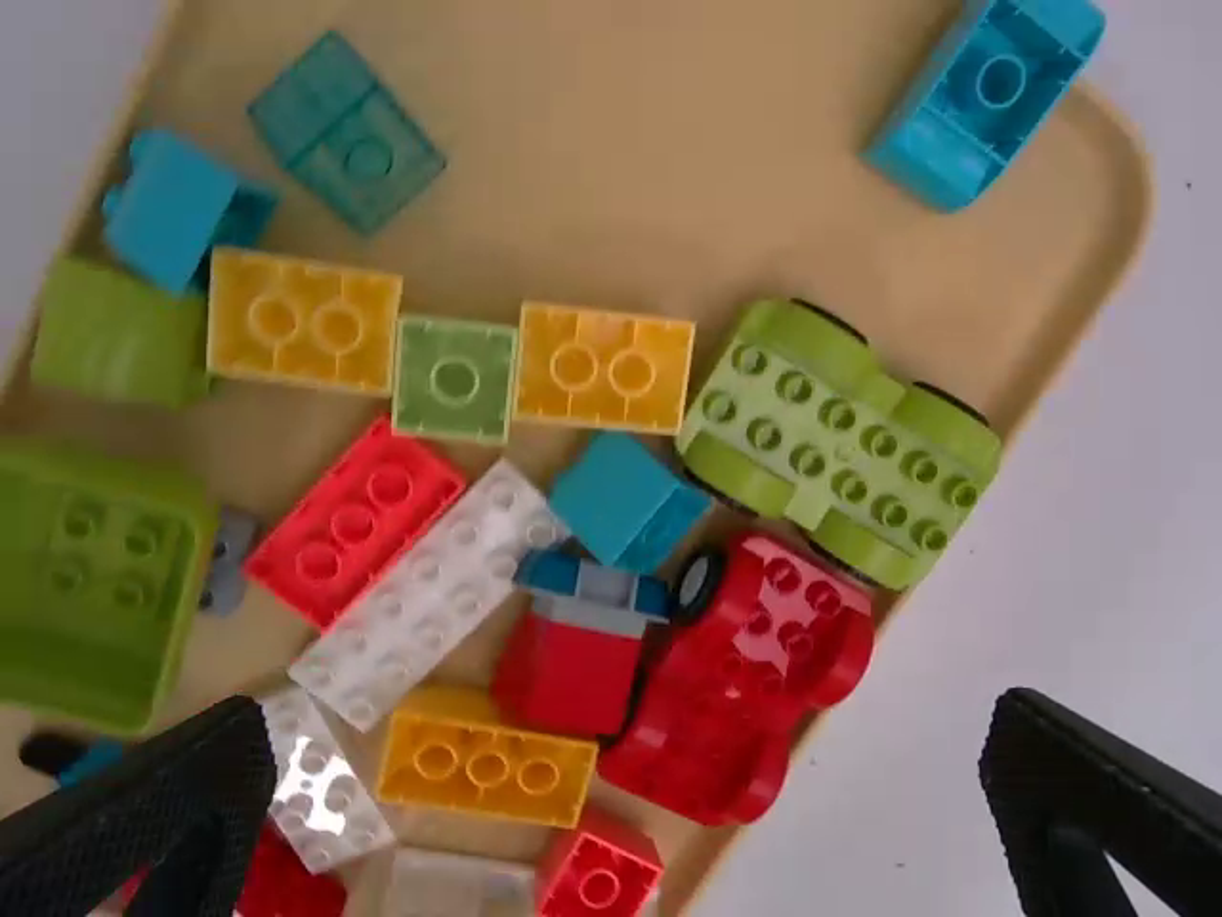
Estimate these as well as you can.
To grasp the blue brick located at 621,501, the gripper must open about 1.5 inches.
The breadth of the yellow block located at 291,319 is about 1.3 inches.
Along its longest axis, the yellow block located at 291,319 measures 1.9 inches.
